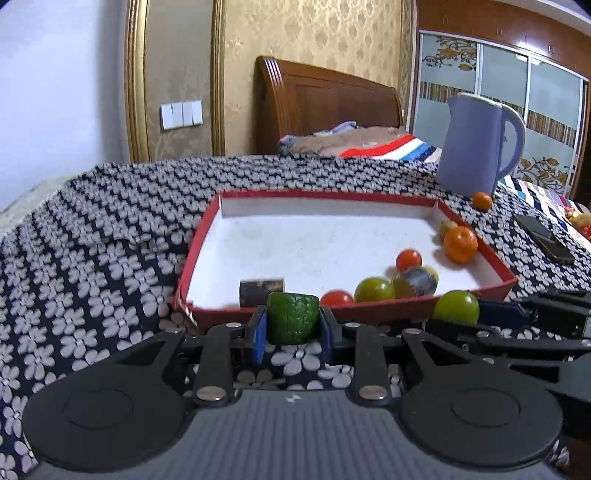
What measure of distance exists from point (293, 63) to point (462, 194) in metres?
1.137

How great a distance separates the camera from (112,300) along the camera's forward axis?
0.718 ft

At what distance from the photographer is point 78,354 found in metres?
0.157

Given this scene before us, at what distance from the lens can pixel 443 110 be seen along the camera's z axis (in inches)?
110.48

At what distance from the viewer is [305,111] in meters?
1.312

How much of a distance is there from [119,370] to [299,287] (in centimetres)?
19.6

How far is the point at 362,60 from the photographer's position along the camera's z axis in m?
1.753

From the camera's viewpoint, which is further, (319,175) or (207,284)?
(319,175)

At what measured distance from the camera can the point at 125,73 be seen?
650 mm

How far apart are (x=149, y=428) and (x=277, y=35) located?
152.5 centimetres

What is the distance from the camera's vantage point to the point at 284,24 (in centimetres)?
109.8

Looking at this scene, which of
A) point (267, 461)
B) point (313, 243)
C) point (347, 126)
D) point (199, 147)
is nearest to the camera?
point (267, 461)

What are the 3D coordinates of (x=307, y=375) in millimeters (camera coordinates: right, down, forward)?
(10, 89, 175)

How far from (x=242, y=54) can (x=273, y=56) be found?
0.690 feet

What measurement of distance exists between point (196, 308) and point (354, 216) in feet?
0.846

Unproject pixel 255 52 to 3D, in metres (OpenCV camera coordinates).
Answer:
(-0.175, -0.901, 1.058)

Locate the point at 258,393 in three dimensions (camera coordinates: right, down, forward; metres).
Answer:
(-0.009, 0.036, 0.061)

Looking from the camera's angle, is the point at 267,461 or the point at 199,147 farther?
the point at 199,147

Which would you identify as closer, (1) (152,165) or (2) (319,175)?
(2) (319,175)

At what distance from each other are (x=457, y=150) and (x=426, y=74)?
10.773 feet

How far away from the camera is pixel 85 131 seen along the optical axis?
0.691 m

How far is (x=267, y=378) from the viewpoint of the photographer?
171 mm

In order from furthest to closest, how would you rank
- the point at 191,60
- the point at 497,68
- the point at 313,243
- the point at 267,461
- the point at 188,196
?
the point at 497,68, the point at 191,60, the point at 188,196, the point at 313,243, the point at 267,461
